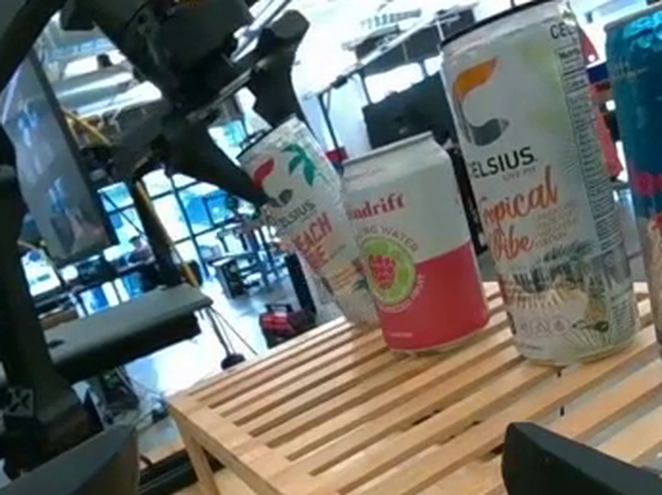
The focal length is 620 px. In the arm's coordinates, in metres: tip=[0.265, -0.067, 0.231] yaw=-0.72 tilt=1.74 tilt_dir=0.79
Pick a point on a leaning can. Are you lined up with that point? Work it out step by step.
Leaning can: pixel (306, 217)
Going straight down, the gripper lands: below the image
Error right in the image ≈ 0.029 m
Error up in the image ≈ 0.352 m
Image right, in the arm's axes = (cos(yaw), sin(yaw)) = (cos(-0.72), sin(-0.72)) = (0.752, -0.659)
Image up, in the arm's axes = (-sin(yaw), cos(yaw)) = (0.659, 0.752)
Move = error right × image right + error up × image up = 0.029 × (0.752, -0.659) + 0.352 × (0.659, 0.752) = (0.254, 0.246) m
Target = tip + move = (0.265, -0.067) + (0.254, 0.246) = (0.519, 0.179) m
Distance to move = √(0.254² + 0.246²) = 0.354 m
Lined up (within 0.02 m)? 0.354 ≥ 0.02, so no
